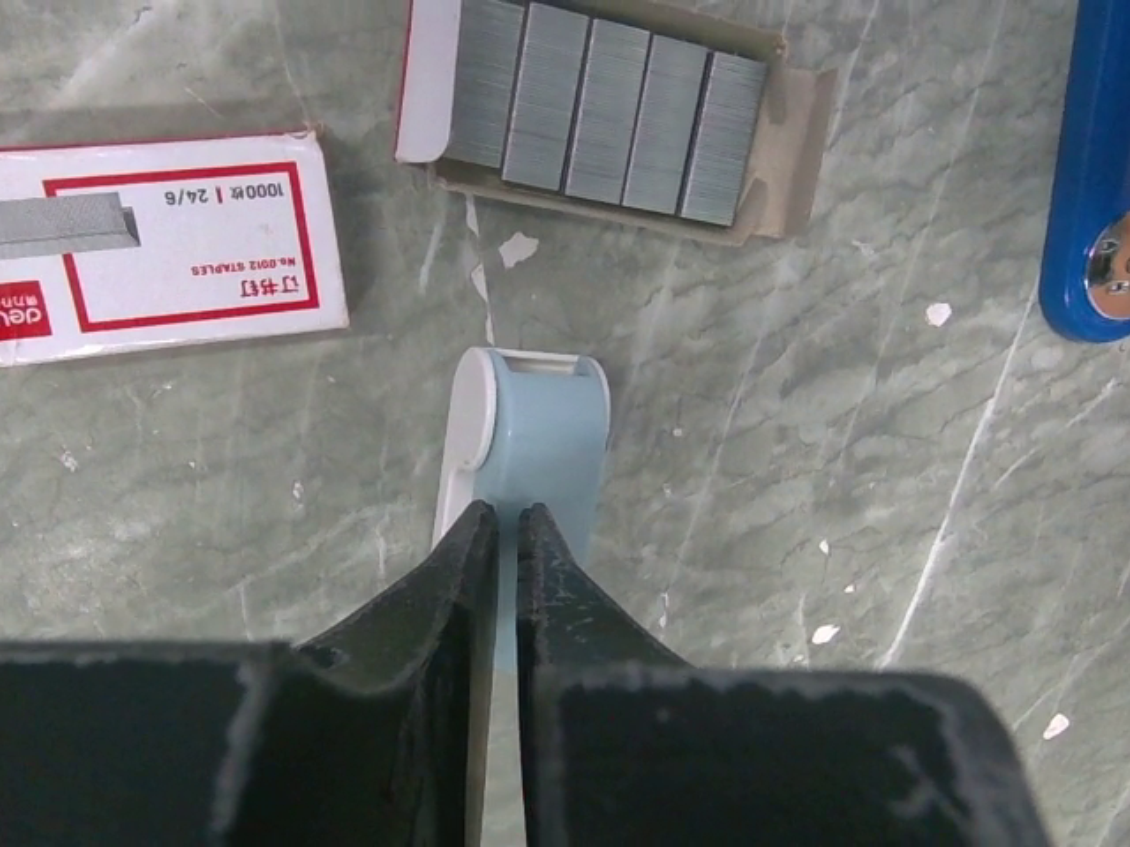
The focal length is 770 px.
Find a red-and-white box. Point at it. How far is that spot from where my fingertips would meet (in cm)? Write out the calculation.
Where the fingertips would meet: pixel (510, 517), depth ≈ 14.9 cm
Red-and-white box: pixel (115, 247), depth ≈ 13.6 cm
Ahead = object depth - fingertip depth = 13.6 - 14.9 = -1.3 cm
Right of the fingertips ≈ -7.1 cm
Down from the fingertips ≈ -5.0 cm
Distance = sqrt(ahead^2 + right^2 + down^2) = sqrt((-1.3)^2 + (-7.1)^2 + (-5.0)^2) = 8.8 cm
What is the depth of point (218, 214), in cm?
13.8
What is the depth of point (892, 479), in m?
0.21
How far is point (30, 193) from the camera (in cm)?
13.1
